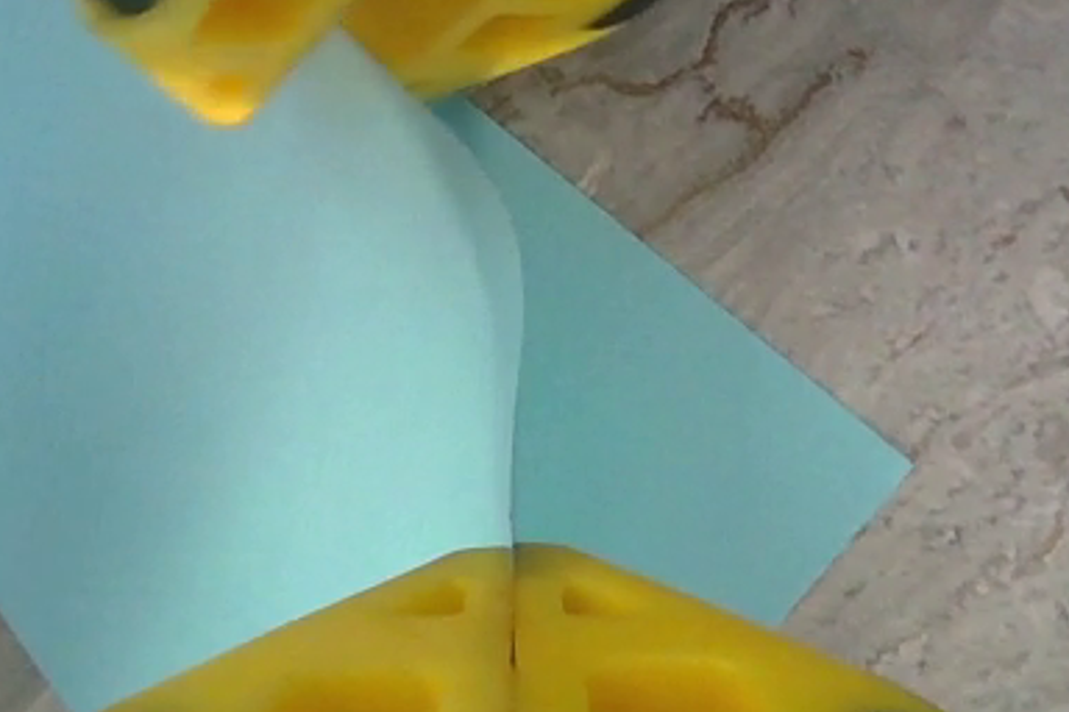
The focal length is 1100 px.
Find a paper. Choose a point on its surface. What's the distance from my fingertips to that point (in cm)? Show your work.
Where the fingertips would meet: at (505, 609), depth ≈ 9.3 cm
Paper: at (187, 371), depth ≈ 15.8 cm
Ahead = object depth − fingertip depth = 15.8 − 9.3 = 6.5 cm
Right of the fingertips ≈ -4.5 cm
Down from the fingertips ≈ -1.0 cm
Straight-line distance = √(ahead² + right² + down²) = √(6.5² + (-4.5)² + (-1.0)²) = 8.0 cm
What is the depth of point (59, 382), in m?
0.164
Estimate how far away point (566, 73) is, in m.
0.157
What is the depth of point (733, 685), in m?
0.069
